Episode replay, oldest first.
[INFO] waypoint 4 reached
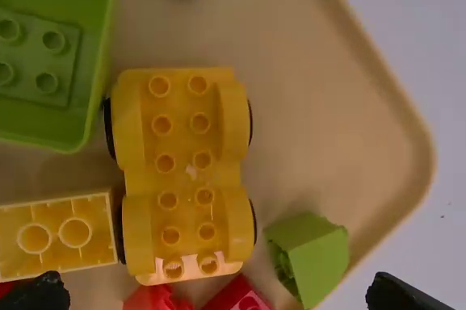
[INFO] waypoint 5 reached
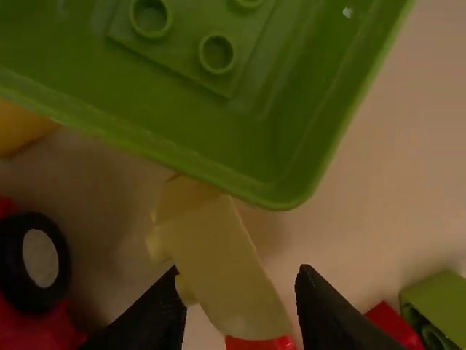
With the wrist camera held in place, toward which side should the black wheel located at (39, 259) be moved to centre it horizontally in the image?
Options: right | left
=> right
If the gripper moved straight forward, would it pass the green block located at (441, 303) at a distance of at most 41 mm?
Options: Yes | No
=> No
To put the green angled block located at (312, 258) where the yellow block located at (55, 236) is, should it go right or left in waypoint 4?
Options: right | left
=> left
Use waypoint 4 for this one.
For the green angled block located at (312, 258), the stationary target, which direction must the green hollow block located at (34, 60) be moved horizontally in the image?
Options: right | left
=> right
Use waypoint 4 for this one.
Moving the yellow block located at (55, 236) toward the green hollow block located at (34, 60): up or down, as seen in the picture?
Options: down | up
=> up
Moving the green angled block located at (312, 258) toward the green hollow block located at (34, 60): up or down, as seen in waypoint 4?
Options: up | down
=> up
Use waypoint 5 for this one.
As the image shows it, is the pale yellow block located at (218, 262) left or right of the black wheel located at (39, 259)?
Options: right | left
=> right
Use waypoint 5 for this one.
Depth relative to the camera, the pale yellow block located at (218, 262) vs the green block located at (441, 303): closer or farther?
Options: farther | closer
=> closer
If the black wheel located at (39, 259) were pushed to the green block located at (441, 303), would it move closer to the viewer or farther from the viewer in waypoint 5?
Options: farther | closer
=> farther
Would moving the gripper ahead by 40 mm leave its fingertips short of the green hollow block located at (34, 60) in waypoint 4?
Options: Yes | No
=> Yes
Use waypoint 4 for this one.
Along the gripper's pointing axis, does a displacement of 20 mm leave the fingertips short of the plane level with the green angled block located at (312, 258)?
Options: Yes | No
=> Yes
